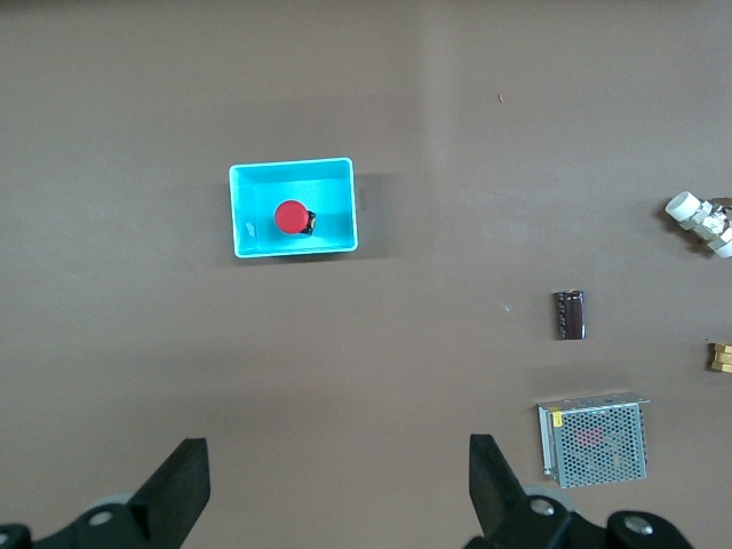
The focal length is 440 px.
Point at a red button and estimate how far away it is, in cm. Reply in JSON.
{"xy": [294, 215], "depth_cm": 50.6}
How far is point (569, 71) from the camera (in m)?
0.572
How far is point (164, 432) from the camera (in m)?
0.592
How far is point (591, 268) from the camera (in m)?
0.579
